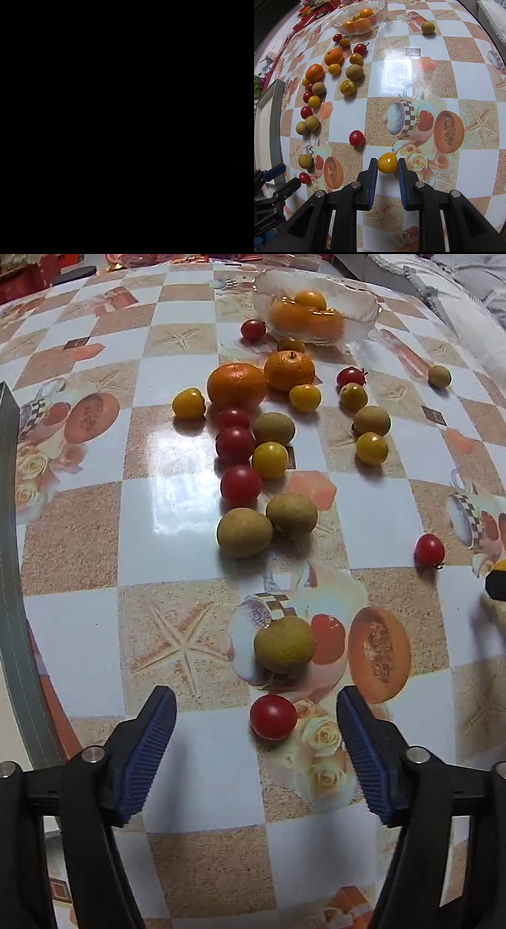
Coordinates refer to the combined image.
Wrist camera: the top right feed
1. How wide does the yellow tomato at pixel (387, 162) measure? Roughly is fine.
2 centimeters
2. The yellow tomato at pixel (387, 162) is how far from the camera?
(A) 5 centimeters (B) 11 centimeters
B
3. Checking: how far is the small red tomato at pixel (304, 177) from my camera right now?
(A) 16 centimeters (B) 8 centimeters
A
